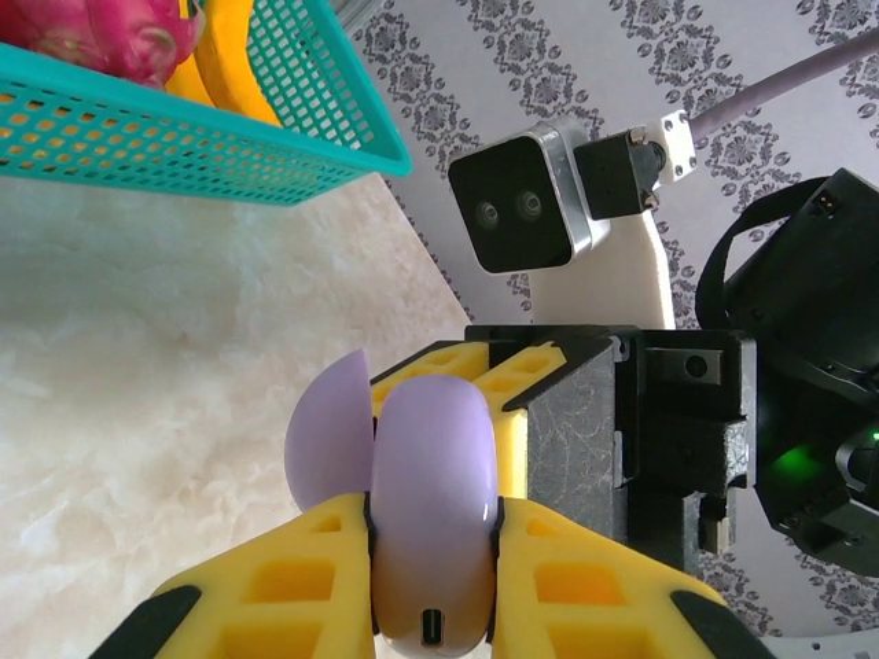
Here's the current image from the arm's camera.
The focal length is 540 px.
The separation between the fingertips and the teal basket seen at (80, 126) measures 10.0 inches.
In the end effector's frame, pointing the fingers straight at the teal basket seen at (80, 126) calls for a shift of 6.4 inches to the left and 2.0 inches up.
